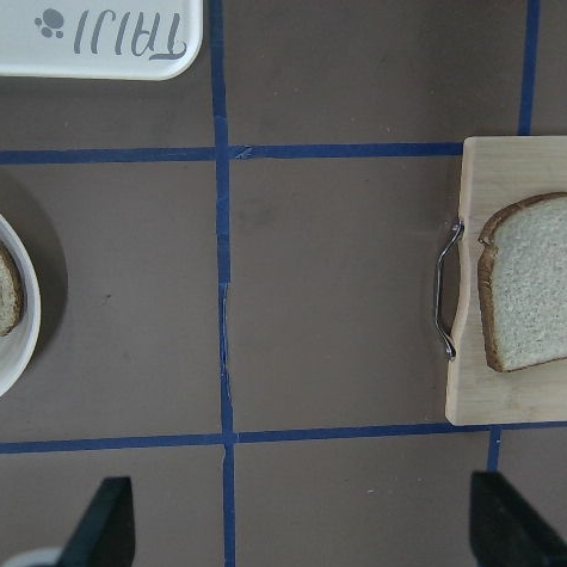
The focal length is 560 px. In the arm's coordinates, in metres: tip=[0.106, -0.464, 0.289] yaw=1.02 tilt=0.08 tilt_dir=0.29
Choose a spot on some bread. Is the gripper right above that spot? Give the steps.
Bread: at (544, 267)
Where the gripper would land: (249, 298)
Gap right in the image ≈ 0.230 m
Gap up in the image ≈ 0.021 m
Image right, in the arm's axes = (cos(yaw), sin(yaw)) = (cos(1.02), sin(1.02)) = (0.523, 0.852)
Image up, in the arm's axes = (-sin(yaw), cos(yaw)) = (-0.852, 0.523)
Move = gap right * image right + gap up * image up = 0.230 * (0.523, 0.852) + 0.021 * (-0.852, 0.523) = (0.102, 0.207) m
Goal = tip + move = (0.106, -0.464) + (0.102, 0.207) = (0.208, -0.257) m
Length of the move = sqrt(0.102^2 + 0.207^2) = 0.231 m
Lined up (within 0.02 m)? 0.231 >= 0.02, so no
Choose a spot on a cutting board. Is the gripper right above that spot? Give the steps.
Cutting board: at (507, 170)
Where the gripper would land: (249, 298)
Gap right in the image ≈ 0.198 m
Gap up in the image ≈ 0.097 m
Image right, in the arm's axes = (cos(yaw), sin(yaw)) = (cos(1.02), sin(1.02)) = (0.523, 0.852)
Image up, in the arm's axes = (-sin(yaw), cos(yaw)) = (-0.852, 0.523)
Move = gap right * image right + gap up * image up = 0.198 * (0.523, 0.852) + 0.097 * (-0.852, 0.523) = (0.021, 0.219) m
Goal = tip + move = (0.106, -0.464) + (0.021, 0.219) = (0.127, -0.245) m
Length of the move = sqrt(0.021^2 + 0.219^2) = 0.220 m
Lined up (within 0.02 m)? 0.220 >= 0.02, so no
